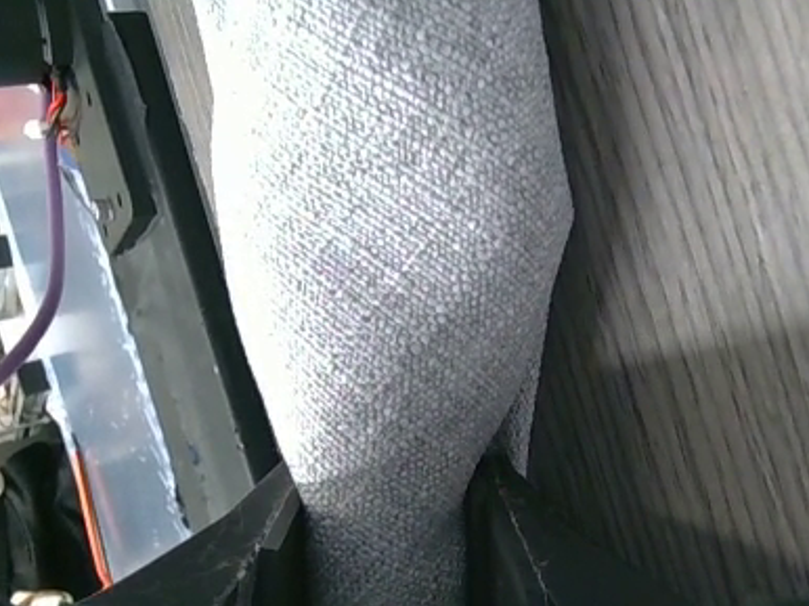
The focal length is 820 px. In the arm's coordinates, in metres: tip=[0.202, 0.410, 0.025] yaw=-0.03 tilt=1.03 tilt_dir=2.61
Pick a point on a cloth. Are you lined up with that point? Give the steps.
Cloth: at (395, 212)
Going straight down, the gripper lands at: (463, 451)
Error right in the picture ≈ 0.024 m, after correcting for the viewing angle (in raw pixels, the point is left of the landing spot)
Error up in the picture ≈ 0.056 m
Picture right, in the arm's axes = (cos(yaw), sin(yaw)) = (cos(-0.03), sin(-0.03)) = (1.000, -0.030)
Picture up, in the arm's axes = (-sin(yaw), cos(yaw)) = (0.030, 1.000)
Move = error right * picture right + error up * picture up = 0.024 * (1.000, -0.030) + 0.056 * (0.030, 1.000) = (0.026, 0.055) m
Target = tip + move = (0.202, 0.410) + (0.026, 0.055) = (0.228, 0.465) m
Length of the move = sqrt(0.026^2 + 0.055^2) = 0.061 m
Lined up (within 0.02 m)? 0.061 >= 0.02, so no
